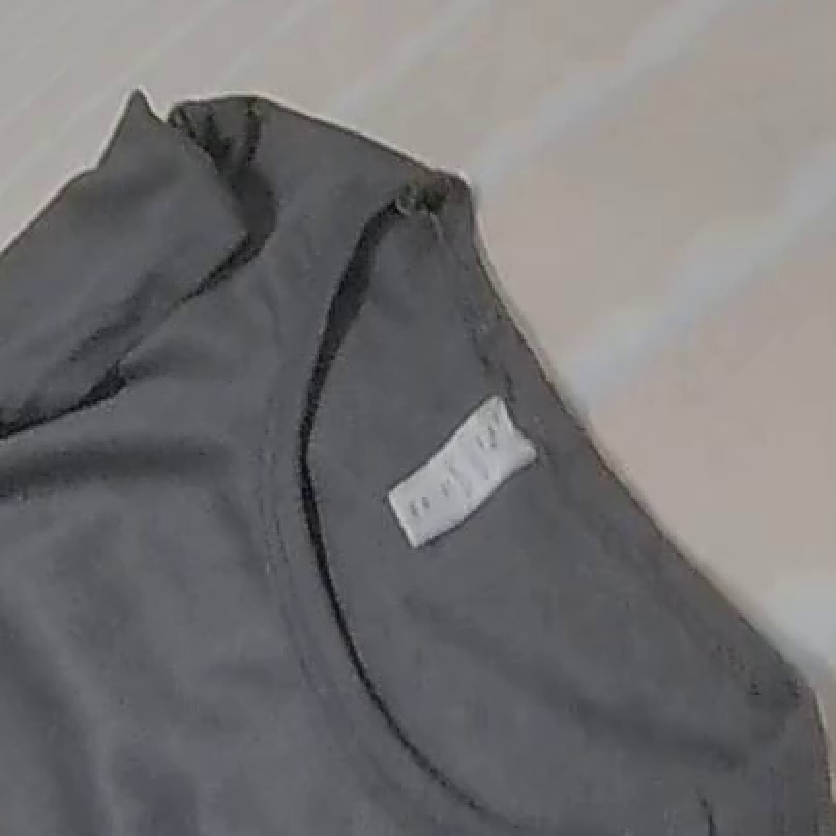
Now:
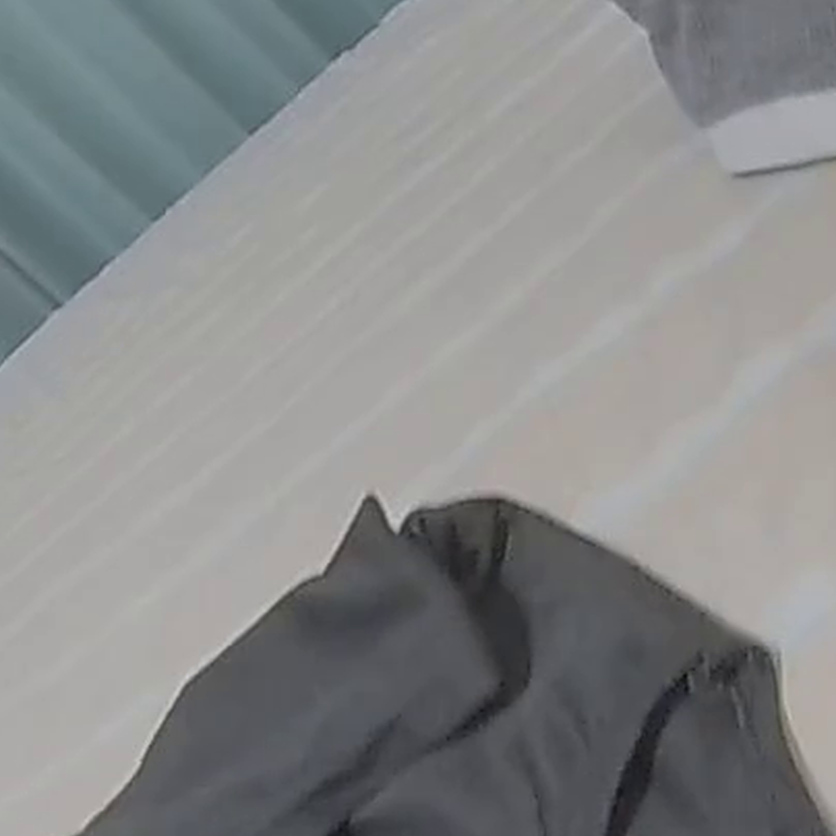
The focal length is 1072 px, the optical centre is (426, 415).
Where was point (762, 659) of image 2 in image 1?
[460, 189]
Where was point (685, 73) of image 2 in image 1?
out of view
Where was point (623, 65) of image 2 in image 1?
out of view
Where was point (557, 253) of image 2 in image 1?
out of view
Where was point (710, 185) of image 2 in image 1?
out of view
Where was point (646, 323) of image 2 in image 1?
out of view
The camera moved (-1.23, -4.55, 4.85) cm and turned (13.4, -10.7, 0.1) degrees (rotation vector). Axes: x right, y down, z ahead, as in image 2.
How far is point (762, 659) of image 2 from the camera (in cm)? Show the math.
Same point in image 1: (460, 189)
Lens distortion: too large to triangulate
Depth by eye ~ 22.0 cm
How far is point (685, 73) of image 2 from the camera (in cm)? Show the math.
Same point in image 1: out of view, so can't triangulate
Depth by eye ~ 39.7 cm
